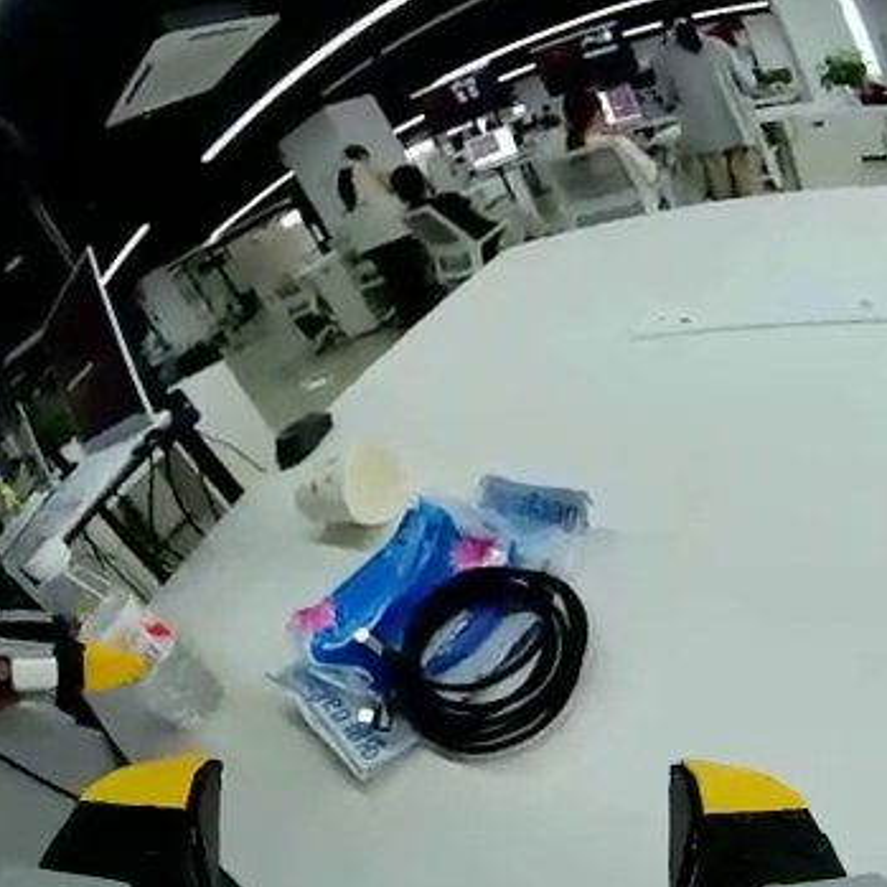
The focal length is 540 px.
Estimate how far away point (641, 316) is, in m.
0.547
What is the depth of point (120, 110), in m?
2.103
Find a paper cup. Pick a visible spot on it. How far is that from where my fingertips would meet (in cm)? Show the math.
Where the fingertips would meet: pixel (476, 732), depth ~ 12.8 cm
Paper cup: pixel (357, 486), depth ~ 44.0 cm
Ahead = object depth - fingertip depth = 44.0 - 12.8 = 31.2 cm
Right of the fingertips ~ -7.2 cm
Down from the fingertips ~ -7.7 cm
Straight-line distance = sqrt(ahead**2 + right**2 + down**2) = sqrt(31.2**2 + (-7.2)**2 + (-7.7)**2) = 32.9 cm
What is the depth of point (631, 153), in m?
1.968
